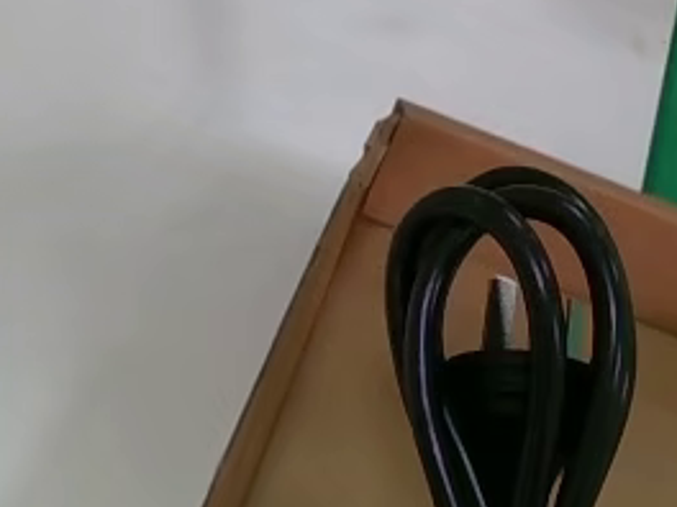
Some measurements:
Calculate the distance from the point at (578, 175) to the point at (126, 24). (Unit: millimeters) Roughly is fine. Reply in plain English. A string stretched from the point at (578, 175) to the point at (126, 24) would measure 183 mm.
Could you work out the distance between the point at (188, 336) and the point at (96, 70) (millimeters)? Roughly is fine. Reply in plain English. The Euclidean distance from the point at (188, 336) to the point at (96, 70) measures 113 mm.
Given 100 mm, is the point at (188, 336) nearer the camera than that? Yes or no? No.
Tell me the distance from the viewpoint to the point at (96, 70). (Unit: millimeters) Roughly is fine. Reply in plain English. The picture puts the point at (96, 70) at a depth of 362 mm.
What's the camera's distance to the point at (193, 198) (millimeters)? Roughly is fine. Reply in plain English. From where the picture was taken, the point at (193, 198) is about 336 mm away.
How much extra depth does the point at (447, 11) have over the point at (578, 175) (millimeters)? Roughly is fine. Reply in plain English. With the point at (578, 175) set to zero depth, the point at (447, 11) sits at 120 mm.
